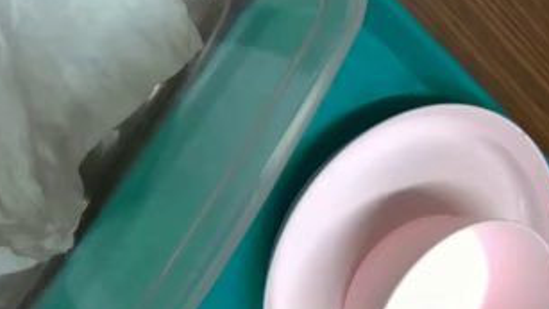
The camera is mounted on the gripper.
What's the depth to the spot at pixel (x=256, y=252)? about 27.9 cm
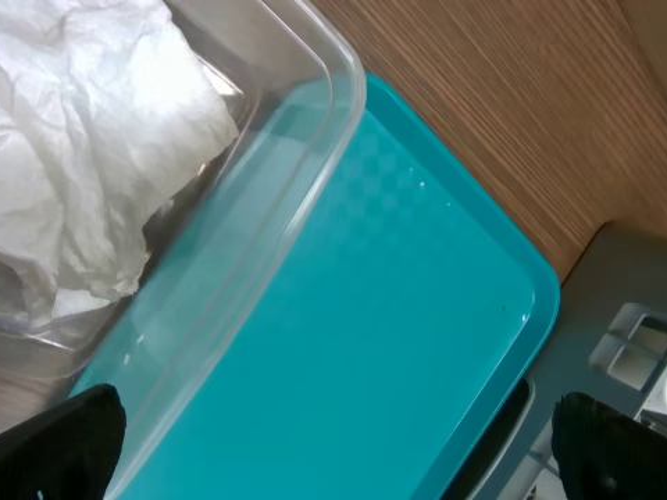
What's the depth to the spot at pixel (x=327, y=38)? about 14.6 cm
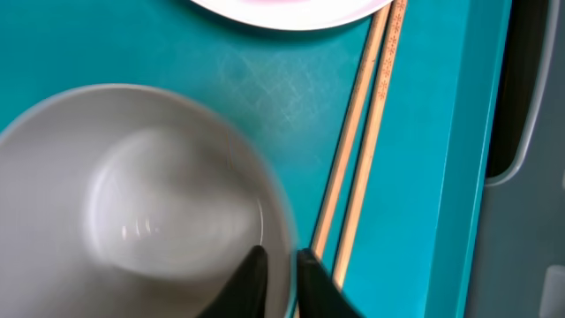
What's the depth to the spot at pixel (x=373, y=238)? about 17.5 cm
